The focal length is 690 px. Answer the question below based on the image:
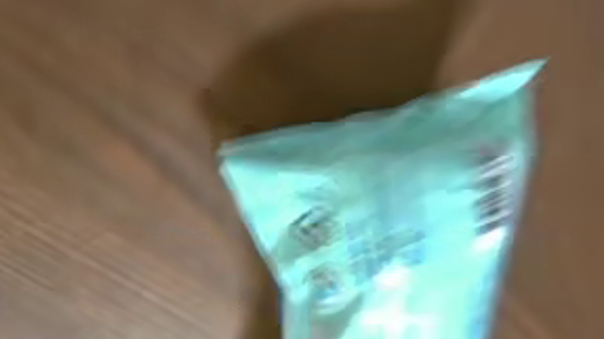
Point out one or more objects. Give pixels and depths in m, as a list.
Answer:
- green packet (390, 304): 0.169 m

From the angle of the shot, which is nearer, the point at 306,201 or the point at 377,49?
the point at 306,201

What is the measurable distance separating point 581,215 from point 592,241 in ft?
0.040

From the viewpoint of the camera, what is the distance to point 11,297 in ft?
0.527

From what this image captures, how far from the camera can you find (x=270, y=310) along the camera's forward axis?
197 mm

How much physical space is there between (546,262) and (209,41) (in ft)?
0.471

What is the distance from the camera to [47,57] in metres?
0.150

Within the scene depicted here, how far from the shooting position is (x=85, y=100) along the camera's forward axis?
0.514 feet

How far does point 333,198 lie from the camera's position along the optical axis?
15.7 cm

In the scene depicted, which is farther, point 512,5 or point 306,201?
point 512,5

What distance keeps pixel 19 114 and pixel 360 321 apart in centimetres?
9.5

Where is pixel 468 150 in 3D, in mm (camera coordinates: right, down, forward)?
(39, -4, 169)

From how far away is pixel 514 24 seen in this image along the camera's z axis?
0.209 metres

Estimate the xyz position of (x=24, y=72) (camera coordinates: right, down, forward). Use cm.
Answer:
(-6.3, -2.2, 14.9)

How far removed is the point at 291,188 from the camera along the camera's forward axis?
15.5 cm

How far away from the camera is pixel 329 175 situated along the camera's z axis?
0.513 ft

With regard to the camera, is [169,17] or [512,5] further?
[512,5]

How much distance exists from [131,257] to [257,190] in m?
0.043
